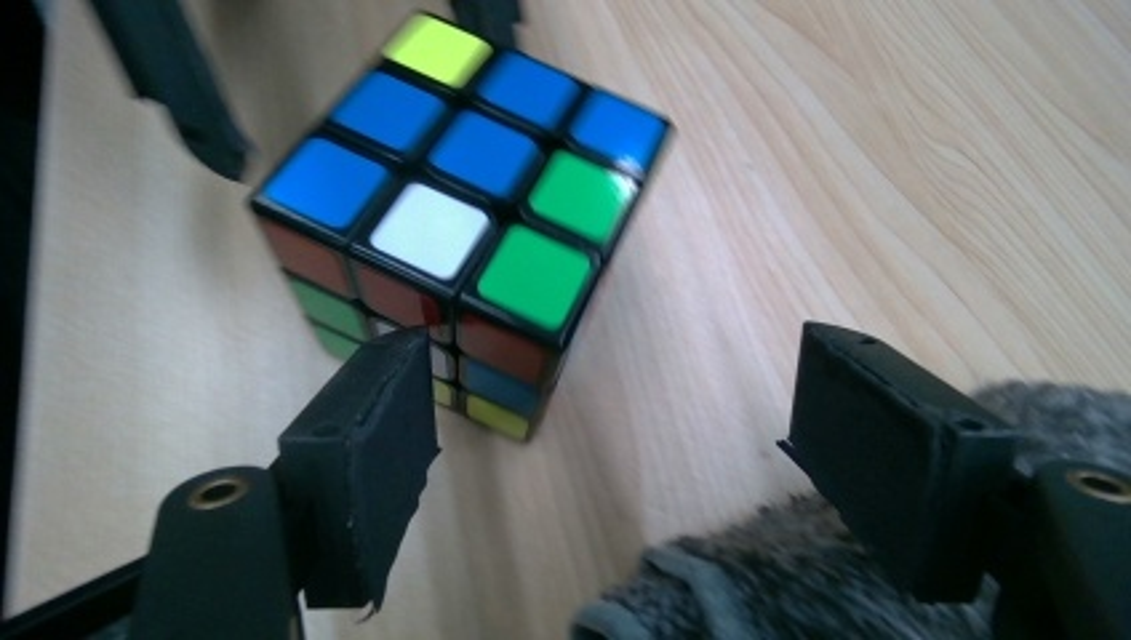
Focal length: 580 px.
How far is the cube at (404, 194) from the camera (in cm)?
9.6
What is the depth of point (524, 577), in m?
0.12
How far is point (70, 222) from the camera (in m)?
0.14
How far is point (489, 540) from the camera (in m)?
0.13
